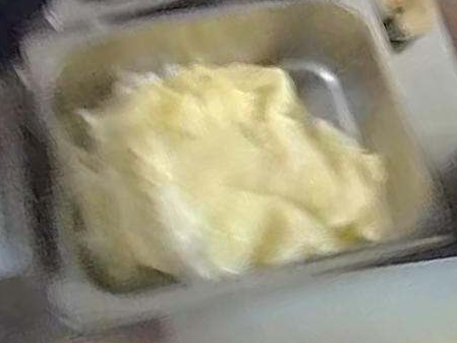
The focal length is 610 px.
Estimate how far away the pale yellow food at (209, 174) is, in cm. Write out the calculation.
Edges: (69, 174), (386, 174)
Physical span ~ 30.3 cm
Span in pixels = 386 - 69 = 317 px
Depth = focal length * physical span / span in pixels = 610 * 30.3 / 317 = 58.3 cm
